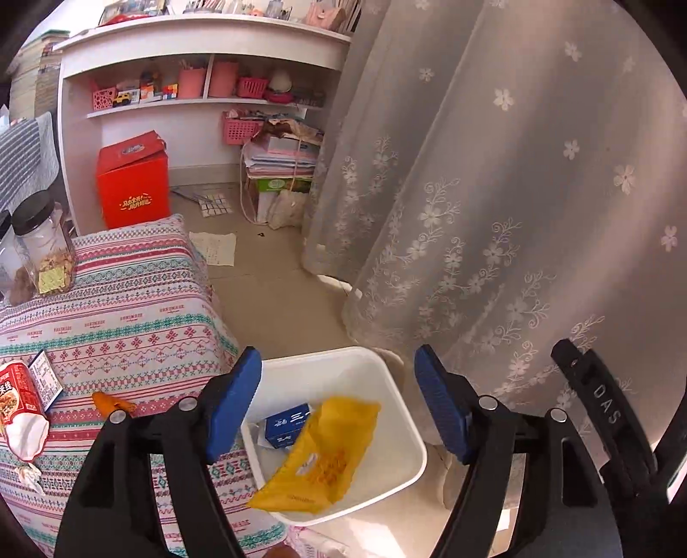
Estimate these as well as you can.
### i need the depth for the spot at pixel <495, 359>
0.338 metres.

### How far is the spot at pixel <454, 435> from where the picture was taken?
0.070 metres.

### Which is nearer in depth, the spot at pixel <208, 131> or the spot at pixel <511, 220>?
The spot at pixel <511, 220>.

### Which one is less deep in the scene, the spot at pixel <510, 119> or the spot at pixel <438, 227>?
The spot at pixel <510, 119>.

### Quick check: how far is the spot at pixel <510, 119> from the spot at pixel <438, 227>?
0.235 metres.

### distance from camera to the spot at pixel <338, 192>?
0.654 metres.

